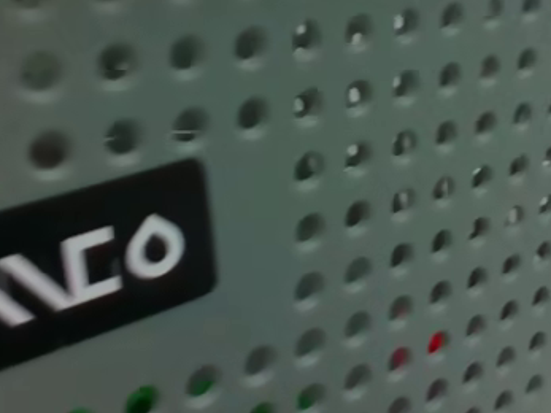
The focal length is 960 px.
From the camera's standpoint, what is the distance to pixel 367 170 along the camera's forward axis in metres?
0.157

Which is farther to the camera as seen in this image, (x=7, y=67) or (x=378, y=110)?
(x=378, y=110)

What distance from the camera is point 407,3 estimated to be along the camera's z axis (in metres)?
0.152

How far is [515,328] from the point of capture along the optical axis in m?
0.197

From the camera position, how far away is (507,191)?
18.2cm

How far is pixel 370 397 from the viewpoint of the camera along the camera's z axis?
0.175 metres

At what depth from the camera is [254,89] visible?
139 millimetres

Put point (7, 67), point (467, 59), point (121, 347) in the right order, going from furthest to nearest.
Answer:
point (467, 59)
point (121, 347)
point (7, 67)

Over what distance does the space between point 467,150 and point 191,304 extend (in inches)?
2.34

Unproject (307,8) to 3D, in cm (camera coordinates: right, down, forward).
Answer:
(0.5, -2.9, 14.0)

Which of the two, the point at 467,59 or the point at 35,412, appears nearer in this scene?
the point at 35,412

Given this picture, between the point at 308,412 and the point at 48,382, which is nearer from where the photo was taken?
the point at 48,382

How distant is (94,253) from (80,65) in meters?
0.026

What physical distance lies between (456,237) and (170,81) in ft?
0.230

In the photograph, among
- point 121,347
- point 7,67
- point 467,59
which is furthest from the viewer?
point 467,59

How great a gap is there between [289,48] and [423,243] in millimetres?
49

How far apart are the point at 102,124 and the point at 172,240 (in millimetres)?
21

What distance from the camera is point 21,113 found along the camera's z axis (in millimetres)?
120

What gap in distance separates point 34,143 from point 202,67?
0.026 m

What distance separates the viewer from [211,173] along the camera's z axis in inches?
5.46

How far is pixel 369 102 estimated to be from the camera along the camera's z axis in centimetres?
15.3

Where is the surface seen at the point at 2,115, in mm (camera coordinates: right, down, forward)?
(-33, -11, 118)

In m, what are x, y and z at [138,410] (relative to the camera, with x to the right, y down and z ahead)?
(-0.020, 0.030, 0.145)
